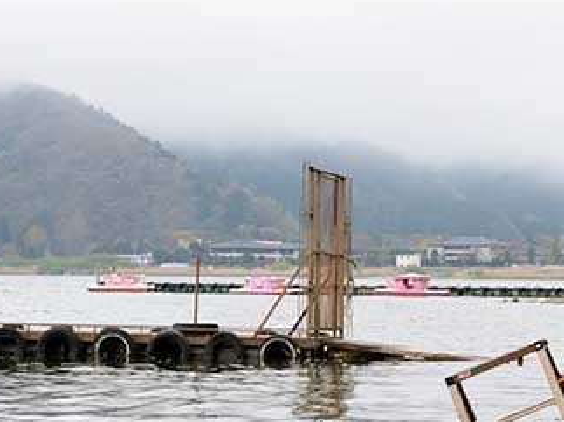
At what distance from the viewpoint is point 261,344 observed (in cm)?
4421

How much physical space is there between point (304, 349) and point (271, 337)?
1154 mm

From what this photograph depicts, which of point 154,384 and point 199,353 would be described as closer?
point 154,384

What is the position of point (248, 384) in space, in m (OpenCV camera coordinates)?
(-0.84, 4.40, 35.96)

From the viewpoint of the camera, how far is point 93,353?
46.4 m

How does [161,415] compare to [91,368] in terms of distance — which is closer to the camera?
[161,415]

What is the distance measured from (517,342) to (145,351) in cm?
2249

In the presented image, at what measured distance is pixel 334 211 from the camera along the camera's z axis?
1660 inches

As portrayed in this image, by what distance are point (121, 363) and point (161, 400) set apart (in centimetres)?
1381

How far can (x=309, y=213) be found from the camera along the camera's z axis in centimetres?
4150

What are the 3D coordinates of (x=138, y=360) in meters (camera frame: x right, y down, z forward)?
(-4.63, 4.83, 46.02)

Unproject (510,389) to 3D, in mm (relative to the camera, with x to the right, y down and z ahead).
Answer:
(5554, 4347, 34246)

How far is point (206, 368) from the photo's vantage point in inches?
1673

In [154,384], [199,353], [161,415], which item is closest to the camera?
[161,415]

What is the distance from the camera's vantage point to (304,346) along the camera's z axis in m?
44.3

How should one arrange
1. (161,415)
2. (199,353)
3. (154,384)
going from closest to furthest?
(161,415), (154,384), (199,353)

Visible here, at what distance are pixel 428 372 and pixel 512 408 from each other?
10676 mm

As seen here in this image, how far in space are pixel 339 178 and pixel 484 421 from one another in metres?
17.6

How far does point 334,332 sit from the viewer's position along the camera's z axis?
150ft

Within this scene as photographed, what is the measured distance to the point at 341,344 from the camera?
4419cm

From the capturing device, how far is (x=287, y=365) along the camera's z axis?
43.0 metres

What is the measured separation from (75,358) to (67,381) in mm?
8727

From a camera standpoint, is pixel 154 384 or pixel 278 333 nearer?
pixel 154 384
